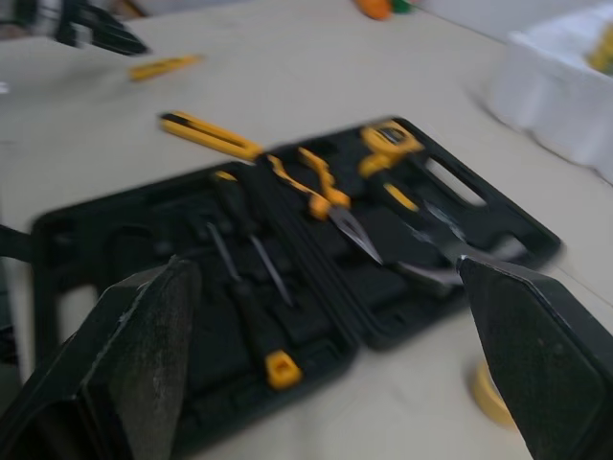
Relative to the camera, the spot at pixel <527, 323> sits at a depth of 2.7 in.
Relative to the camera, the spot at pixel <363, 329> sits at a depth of 10.1 in.
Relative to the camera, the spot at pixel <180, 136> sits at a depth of 17.6 in.
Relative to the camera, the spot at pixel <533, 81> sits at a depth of 17.6 in.
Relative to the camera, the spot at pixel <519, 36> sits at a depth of 17.6 in.
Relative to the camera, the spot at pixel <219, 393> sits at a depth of 9.3 in.
